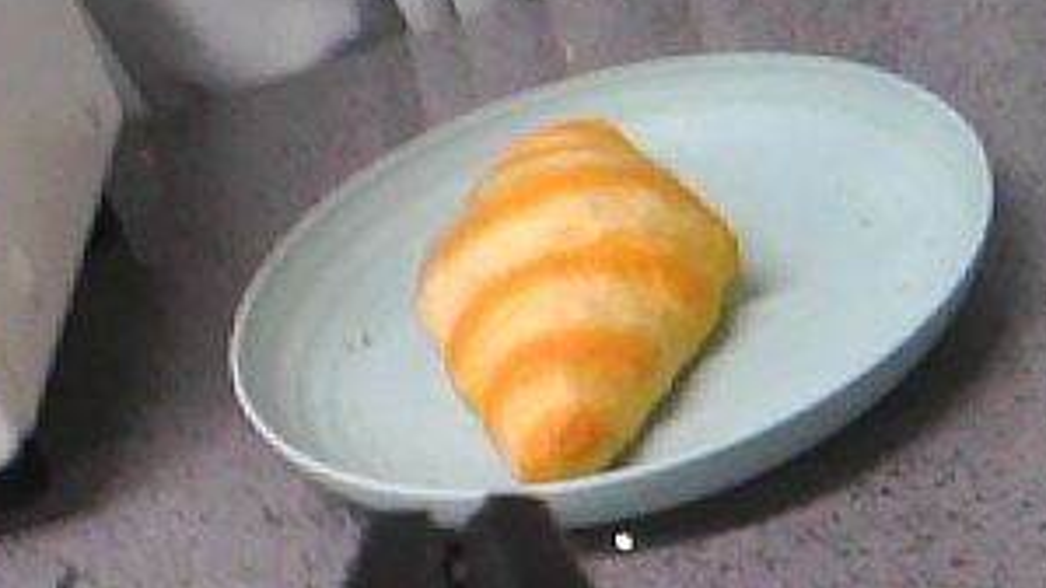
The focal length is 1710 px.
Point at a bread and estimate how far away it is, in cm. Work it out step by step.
Position in the image: (575, 288)
Endpoints: (475, 410), (667, 173)
Size in pixels = √((667 − 475)² + (410 − 173)²) = 305 px
Real size ≈ 7.6 cm
Distance from the camera = focal length × real size / size in pixels = 1710 × 7.6 / 305 = 42.6 cm
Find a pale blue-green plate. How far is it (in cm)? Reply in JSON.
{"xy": [848, 176], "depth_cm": 47.2}
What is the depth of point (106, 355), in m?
0.527
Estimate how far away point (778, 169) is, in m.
0.488
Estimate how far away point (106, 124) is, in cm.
57.9
